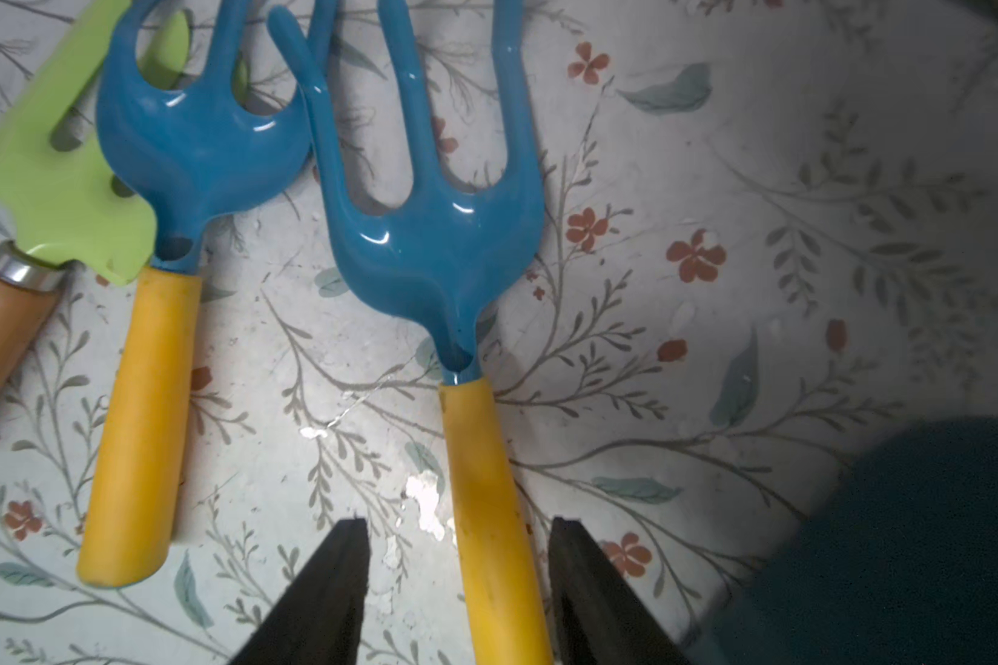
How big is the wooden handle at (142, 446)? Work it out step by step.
Actual span ≈ 10.0 cm
Opposite edges: (117, 586), (174, 273)
Span in pixels = √((174 − 117)² + (586 − 273)²) = 318 px
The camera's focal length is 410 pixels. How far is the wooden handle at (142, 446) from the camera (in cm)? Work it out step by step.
Distance from the camera = focal length × actual span / span in pixels = 410 × 10.0 / 318 = 12.9 cm
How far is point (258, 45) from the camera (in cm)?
14.7
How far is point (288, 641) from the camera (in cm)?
6.0
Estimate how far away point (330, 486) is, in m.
0.15
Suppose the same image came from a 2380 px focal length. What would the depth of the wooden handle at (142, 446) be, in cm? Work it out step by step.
Distance from the camera = focal length × actual span / span in pixels = 2380 × 10.0 / 318 = 74.8 cm
